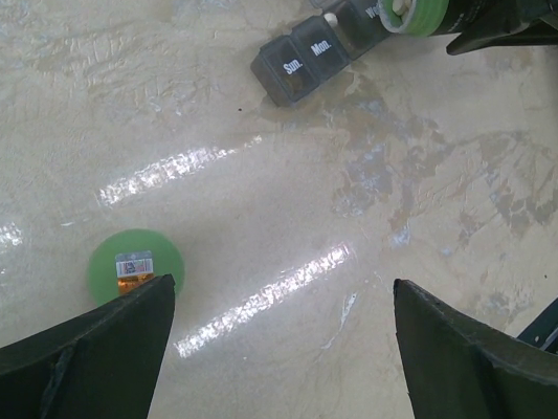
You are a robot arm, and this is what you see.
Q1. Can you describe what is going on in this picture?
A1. A camera looks down on a glossy, pale surface, with two dark gripper fingers reaching in from the bottom corners. At the top is a dark compartmented organizer beside a green-rimmed container with pale pieces inside, and a dark gripper-like part is next to them. A flat green disc with a sticker lies at the left.

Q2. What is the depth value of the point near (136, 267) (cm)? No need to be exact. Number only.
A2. 22

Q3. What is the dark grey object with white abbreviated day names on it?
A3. It is a pill organizer with compartments for the days of the week.

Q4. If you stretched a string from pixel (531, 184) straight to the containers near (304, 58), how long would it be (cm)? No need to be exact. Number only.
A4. 26

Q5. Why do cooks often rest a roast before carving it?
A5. Resting lets the juices settle back through the meat, so less runs out when it is cut.

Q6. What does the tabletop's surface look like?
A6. It is a pale beige, shiny surface with a mottled look, darker worn-looking patches and bright streaks of reflected light.

